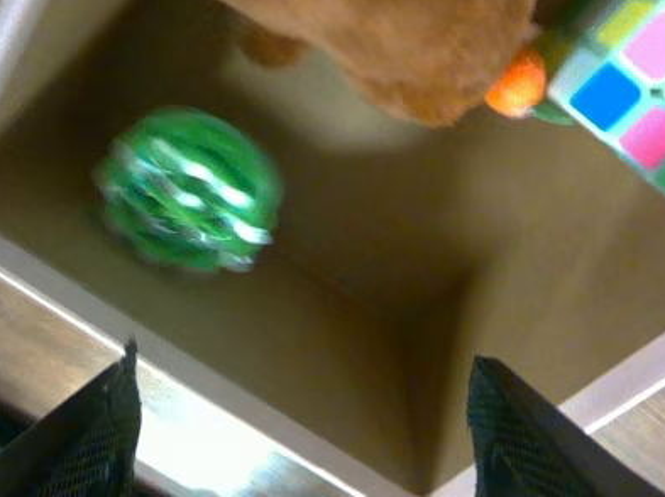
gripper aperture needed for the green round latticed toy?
6.4cm.

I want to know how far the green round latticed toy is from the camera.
19.1cm.

